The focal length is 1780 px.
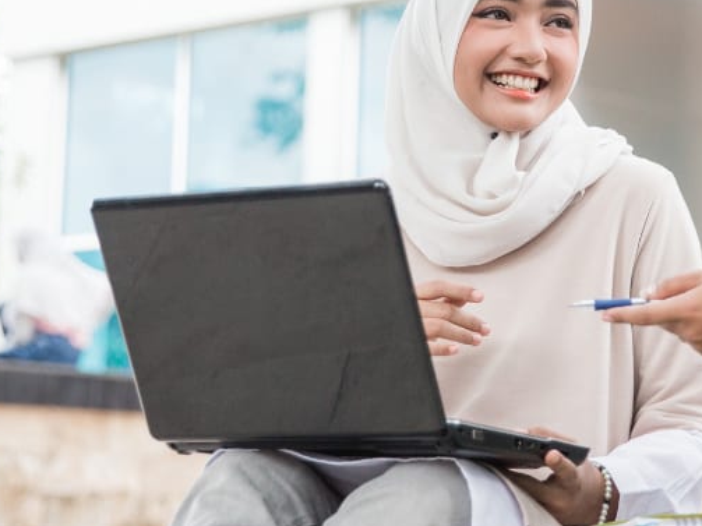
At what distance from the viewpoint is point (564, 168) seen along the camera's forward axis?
274 cm

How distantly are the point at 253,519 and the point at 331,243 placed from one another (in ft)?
1.35

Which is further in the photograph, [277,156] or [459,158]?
[277,156]

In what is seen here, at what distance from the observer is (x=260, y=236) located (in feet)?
7.15

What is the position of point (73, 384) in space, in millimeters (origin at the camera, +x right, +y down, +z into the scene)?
(-1322, 581, 8693)

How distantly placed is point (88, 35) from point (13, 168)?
1.35m

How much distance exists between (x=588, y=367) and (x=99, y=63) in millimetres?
13568

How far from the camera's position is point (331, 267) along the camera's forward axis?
213 centimetres

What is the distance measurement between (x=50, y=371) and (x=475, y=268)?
613cm

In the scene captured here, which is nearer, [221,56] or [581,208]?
[581,208]

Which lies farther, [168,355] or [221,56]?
[221,56]

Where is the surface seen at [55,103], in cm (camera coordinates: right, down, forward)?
(-261, -141, 1613)

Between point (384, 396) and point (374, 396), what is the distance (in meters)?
0.01

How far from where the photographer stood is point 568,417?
265 cm

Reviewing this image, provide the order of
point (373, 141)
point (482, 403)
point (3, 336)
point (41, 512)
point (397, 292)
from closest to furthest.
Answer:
point (397, 292), point (482, 403), point (41, 512), point (3, 336), point (373, 141)

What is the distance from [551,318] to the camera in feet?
8.82

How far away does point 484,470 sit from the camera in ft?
7.55

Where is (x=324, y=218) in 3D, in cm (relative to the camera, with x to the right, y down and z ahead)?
(-3, -5, 212)

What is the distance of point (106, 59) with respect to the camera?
51.8ft

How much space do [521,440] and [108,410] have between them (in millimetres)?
6742

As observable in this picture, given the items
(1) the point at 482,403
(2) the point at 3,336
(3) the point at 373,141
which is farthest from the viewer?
(3) the point at 373,141

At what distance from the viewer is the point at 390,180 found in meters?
2.98

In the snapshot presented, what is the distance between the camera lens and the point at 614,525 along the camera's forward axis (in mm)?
2063
